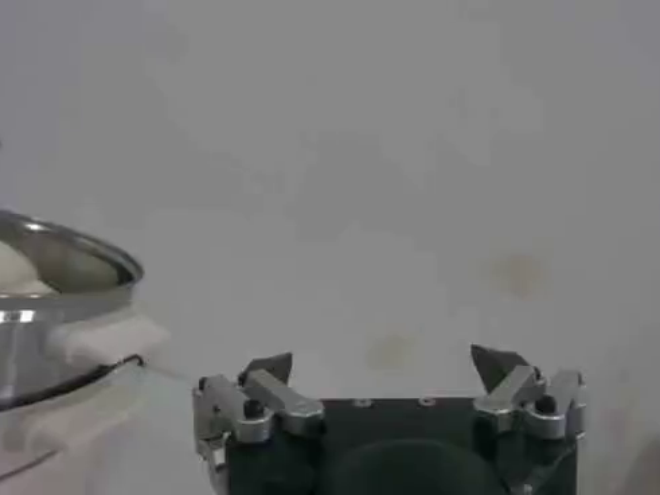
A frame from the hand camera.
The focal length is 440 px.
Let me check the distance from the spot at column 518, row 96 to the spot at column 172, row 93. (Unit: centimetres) 51.9 cm
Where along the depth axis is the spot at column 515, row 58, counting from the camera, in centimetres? 61.5 cm
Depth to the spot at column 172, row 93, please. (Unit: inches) 27.2 in
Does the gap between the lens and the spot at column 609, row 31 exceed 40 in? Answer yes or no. no
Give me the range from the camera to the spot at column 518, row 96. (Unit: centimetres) 61.7 cm
